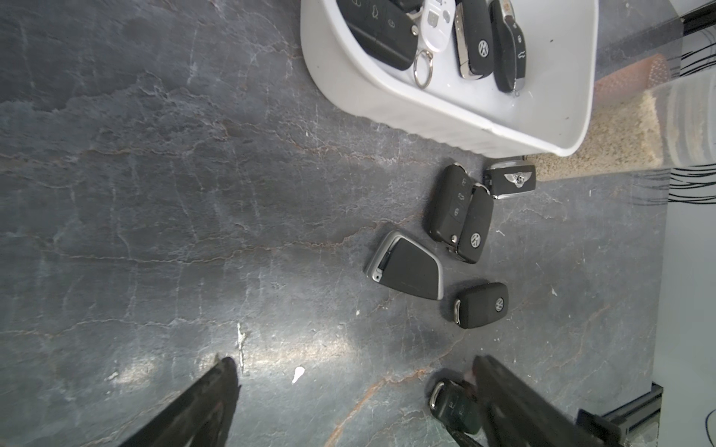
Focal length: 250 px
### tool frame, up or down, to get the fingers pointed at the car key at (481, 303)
In gripper coordinates, pointing straight at the car key at (481, 303) requires the gripper to move down.

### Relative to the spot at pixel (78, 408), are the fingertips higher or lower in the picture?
The fingertips are higher in the picture.

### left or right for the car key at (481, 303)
It's right for the car key at (481, 303).

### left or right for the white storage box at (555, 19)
It's right for the white storage box at (555, 19).

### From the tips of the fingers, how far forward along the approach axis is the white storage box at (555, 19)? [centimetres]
21.8 centimetres more.

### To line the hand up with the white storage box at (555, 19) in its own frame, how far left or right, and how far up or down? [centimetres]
Move the gripper 18.2 centimetres right and 14.2 centimetres up.

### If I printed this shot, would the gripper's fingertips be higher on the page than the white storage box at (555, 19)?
No.

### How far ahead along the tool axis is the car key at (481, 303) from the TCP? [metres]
0.115 metres from the fingertips.

